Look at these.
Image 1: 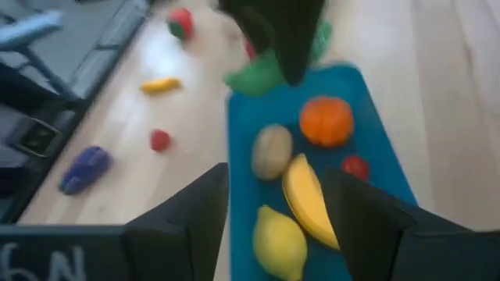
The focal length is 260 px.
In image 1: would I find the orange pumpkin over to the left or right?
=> right
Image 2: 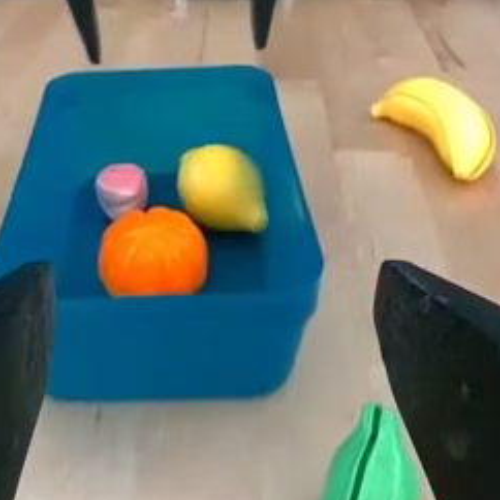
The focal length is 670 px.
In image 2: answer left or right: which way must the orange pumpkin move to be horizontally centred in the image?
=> right
